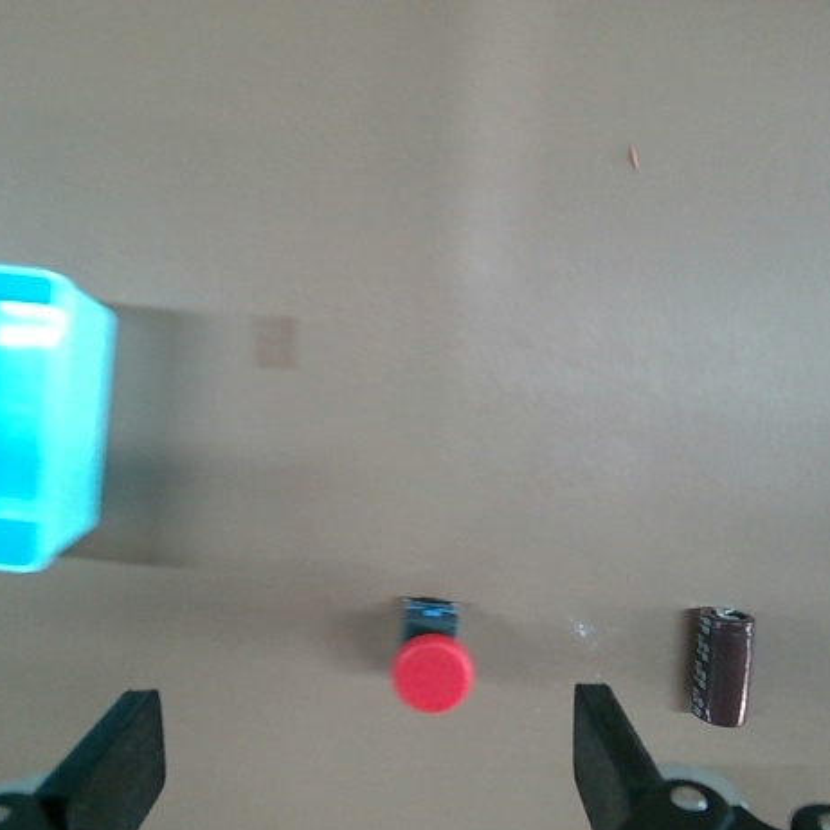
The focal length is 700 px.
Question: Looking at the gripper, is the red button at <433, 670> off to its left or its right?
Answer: Confirmed: right.

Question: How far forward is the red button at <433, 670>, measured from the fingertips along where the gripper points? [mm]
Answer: That'd be 163mm.

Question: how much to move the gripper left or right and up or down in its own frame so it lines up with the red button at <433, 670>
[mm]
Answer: Move 18mm right and 62mm down.

